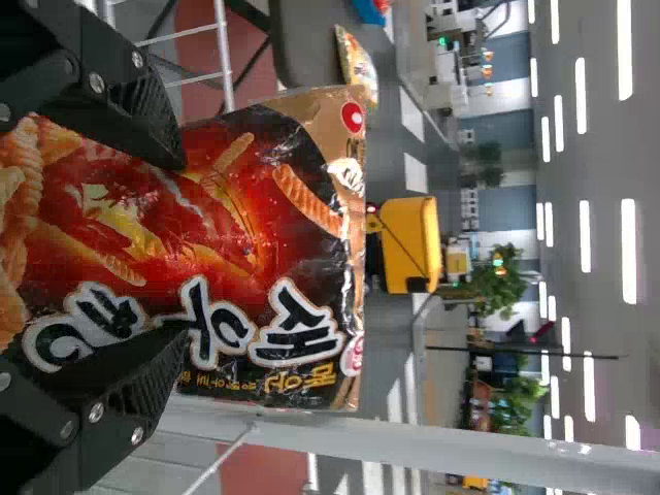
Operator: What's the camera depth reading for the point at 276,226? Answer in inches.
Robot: 6.7 inches
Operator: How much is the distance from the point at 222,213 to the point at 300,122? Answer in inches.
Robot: 2.1 inches
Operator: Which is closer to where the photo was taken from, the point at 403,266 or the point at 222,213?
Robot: The point at 222,213
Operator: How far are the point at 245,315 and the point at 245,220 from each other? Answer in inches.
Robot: 1.6 inches
